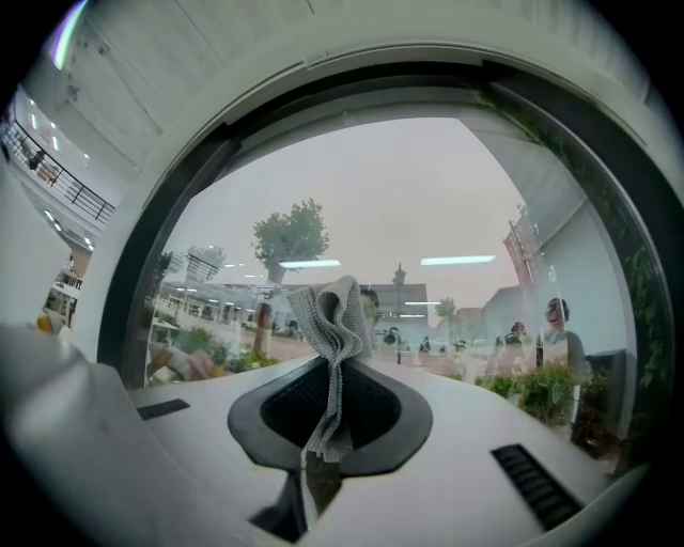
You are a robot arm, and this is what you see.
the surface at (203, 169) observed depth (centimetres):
68.8
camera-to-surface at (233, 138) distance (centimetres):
80.6
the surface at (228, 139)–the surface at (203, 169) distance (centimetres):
32.0
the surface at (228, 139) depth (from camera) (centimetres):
78.2
